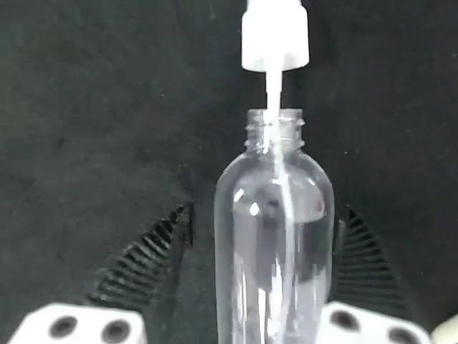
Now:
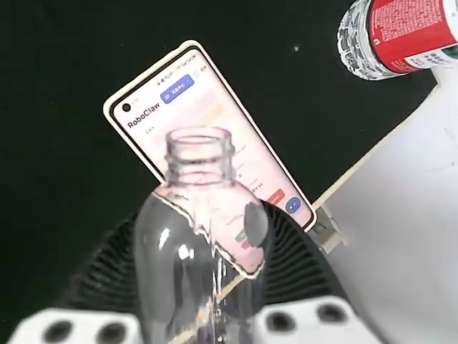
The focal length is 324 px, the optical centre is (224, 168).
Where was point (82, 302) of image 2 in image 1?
on the gripper
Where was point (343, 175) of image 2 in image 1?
out of view
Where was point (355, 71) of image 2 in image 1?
out of view
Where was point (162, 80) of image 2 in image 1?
out of view
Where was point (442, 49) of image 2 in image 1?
out of view
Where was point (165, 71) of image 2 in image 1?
out of view
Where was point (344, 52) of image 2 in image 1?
out of view
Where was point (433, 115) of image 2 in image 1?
out of view
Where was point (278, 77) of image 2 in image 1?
out of view
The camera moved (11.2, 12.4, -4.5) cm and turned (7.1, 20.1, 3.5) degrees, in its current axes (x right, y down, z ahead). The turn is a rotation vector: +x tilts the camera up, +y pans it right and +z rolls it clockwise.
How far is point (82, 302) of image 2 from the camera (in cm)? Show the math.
Match in image 1: it moves with the camera, so can't triangulate
Depth: about 8.3 cm
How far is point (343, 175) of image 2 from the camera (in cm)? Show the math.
Match in image 1: out of view, so can't triangulate
Depth: about 27.5 cm
